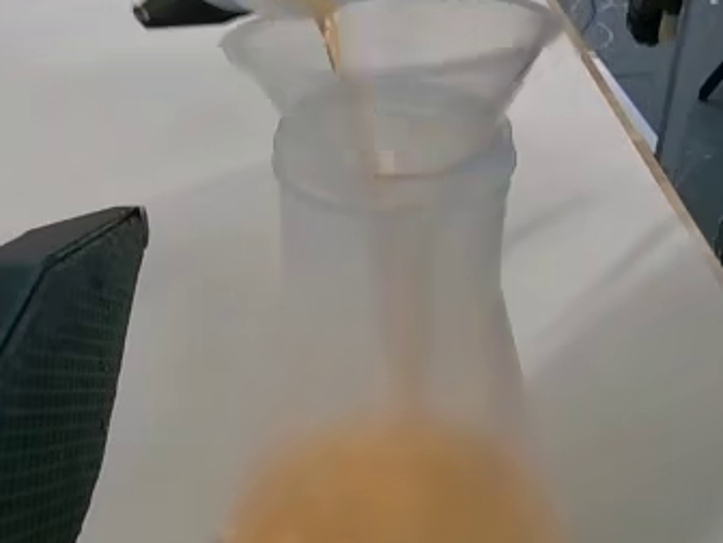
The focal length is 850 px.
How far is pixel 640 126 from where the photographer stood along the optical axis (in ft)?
1.337

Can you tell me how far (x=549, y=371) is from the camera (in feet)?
0.874

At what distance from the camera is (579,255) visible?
323 millimetres

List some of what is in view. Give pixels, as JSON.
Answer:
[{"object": "funnel", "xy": [397, 48]}, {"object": "bottle", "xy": [392, 421]}]

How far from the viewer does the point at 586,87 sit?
436 millimetres

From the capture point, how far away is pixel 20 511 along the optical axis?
0.068 metres

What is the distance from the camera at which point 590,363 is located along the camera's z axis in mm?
270

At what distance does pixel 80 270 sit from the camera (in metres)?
0.081

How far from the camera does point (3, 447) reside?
6.5 cm
